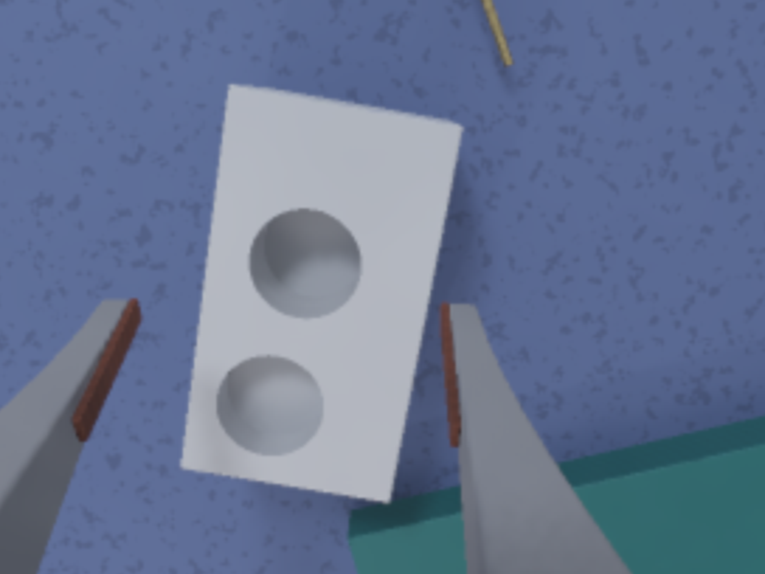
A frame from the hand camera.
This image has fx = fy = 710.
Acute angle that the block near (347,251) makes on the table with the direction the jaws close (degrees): 81 degrees
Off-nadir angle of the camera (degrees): 15 degrees
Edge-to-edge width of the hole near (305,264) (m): 0.028 m
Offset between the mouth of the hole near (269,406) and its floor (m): 0.013 m
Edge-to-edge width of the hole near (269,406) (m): 0.028 m
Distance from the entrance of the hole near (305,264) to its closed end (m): 0.021 m
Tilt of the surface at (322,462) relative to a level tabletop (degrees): 0 degrees
